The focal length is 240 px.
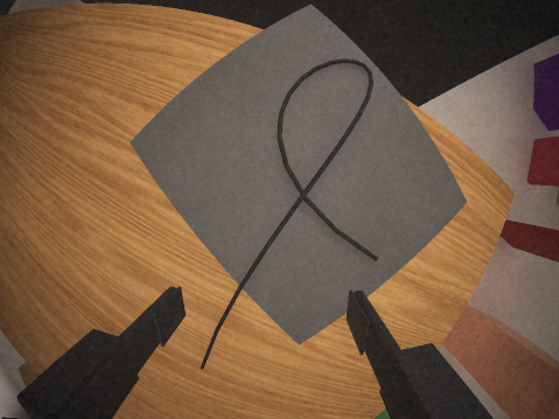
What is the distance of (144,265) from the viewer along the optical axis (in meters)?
0.228

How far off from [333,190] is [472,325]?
4.348 feet

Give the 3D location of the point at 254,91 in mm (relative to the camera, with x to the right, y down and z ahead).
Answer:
(-24, -112, 208)

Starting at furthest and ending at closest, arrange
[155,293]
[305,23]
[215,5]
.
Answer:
[215,5]
[155,293]
[305,23]

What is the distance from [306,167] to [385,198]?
3.28 inches

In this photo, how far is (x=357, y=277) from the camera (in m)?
0.224

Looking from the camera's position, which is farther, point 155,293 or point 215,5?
point 215,5

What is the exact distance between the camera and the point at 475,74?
371 mm

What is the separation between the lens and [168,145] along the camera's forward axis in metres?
0.214

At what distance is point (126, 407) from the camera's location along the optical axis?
26.0 cm

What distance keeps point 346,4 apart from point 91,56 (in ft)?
1.760

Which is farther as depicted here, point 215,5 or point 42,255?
point 215,5

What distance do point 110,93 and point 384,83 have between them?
30.6cm

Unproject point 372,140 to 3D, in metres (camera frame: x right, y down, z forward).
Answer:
(0.089, -0.066, 0.210)

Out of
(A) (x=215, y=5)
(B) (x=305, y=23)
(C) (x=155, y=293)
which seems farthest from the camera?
(A) (x=215, y=5)

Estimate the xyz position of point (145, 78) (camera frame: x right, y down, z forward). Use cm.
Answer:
(-14.9, -14.4, 20.7)

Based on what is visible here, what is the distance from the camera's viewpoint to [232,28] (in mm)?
201

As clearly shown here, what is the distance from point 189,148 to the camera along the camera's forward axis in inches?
8.43

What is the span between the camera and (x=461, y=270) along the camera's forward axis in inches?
8.77

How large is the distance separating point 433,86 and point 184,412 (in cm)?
93.6

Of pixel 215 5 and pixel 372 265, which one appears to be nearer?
pixel 372 265

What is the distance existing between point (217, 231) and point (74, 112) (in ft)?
0.838

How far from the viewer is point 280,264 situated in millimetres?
224
